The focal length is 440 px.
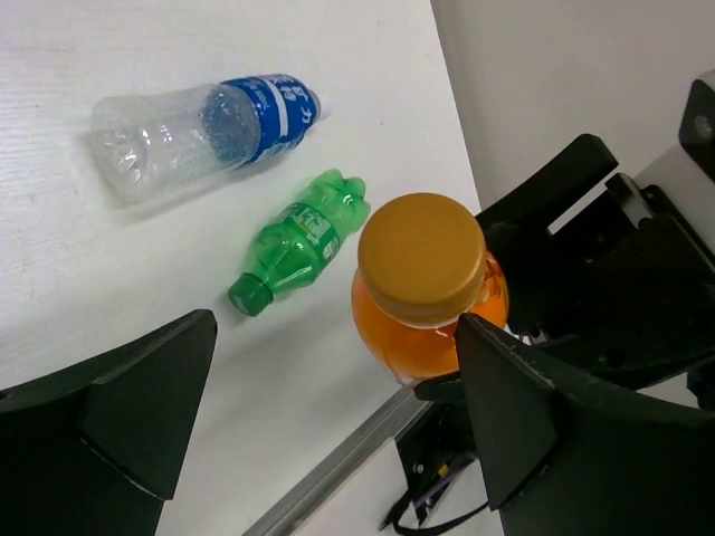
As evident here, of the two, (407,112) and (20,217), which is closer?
(20,217)

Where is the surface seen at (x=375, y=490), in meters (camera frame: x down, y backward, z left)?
(0.236, -0.471, -0.029)

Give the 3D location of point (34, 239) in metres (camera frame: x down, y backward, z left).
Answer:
(-0.020, -0.264, 0.192)

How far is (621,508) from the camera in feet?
0.205

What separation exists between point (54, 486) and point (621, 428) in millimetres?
88

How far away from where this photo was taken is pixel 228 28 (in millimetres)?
371

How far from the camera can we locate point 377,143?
19.98 inches

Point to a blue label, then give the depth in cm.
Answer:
[279,115], 33.0 cm

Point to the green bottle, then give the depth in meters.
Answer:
(297, 239), 0.346 meters

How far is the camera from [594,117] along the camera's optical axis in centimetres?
56.5

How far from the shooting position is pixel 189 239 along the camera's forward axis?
1.104 feet

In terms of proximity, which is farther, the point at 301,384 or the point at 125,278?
the point at 301,384

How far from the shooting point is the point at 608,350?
176 millimetres

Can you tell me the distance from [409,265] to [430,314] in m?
0.016

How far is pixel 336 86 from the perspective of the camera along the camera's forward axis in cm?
46.3

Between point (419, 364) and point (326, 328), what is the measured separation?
263 mm

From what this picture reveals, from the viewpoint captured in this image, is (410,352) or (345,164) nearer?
(410,352)

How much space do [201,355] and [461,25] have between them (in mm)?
646

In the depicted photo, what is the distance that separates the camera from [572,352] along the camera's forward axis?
17.9 cm
